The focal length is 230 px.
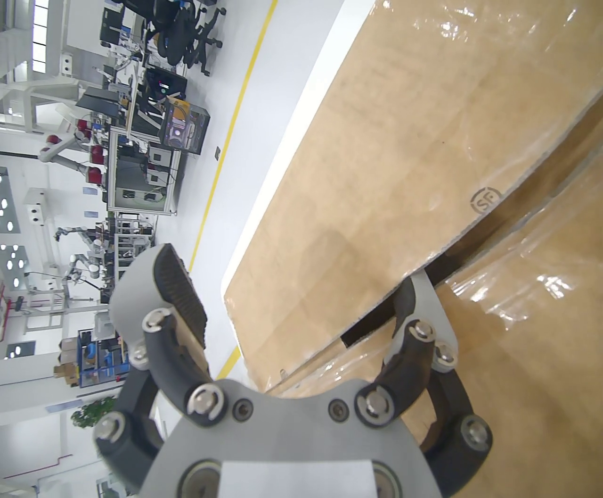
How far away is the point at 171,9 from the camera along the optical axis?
73.83 inches

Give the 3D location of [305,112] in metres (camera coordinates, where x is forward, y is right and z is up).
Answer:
(0.380, 0.022, 0.236)

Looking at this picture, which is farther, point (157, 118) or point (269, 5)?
point (157, 118)

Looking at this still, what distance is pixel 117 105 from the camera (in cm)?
227.8

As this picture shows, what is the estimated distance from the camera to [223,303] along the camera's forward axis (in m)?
2.074

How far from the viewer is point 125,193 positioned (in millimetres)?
2884

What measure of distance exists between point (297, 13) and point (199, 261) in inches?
90.82

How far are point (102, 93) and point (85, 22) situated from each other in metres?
3.785

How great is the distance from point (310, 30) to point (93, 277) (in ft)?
17.257

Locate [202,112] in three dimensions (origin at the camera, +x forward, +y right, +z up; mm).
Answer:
(2317, -950, 1456)

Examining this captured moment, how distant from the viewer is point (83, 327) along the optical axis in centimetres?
458.0

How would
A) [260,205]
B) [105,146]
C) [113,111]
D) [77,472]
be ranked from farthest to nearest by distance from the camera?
1. [77,472]
2. [105,146]
3. [113,111]
4. [260,205]

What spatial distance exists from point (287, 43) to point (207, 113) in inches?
51.05

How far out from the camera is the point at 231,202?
194.7cm

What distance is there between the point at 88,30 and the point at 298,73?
6.043 metres

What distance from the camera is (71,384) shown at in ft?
13.620

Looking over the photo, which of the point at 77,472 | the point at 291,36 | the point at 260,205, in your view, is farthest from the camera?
the point at 77,472

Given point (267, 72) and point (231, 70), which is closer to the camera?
point (267, 72)

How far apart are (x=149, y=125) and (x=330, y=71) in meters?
2.897

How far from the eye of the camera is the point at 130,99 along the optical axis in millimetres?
2236

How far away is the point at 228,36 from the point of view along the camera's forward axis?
6.609ft

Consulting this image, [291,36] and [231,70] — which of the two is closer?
[291,36]

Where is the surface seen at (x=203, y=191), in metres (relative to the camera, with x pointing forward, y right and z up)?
(2.453, -0.972, 0.646)
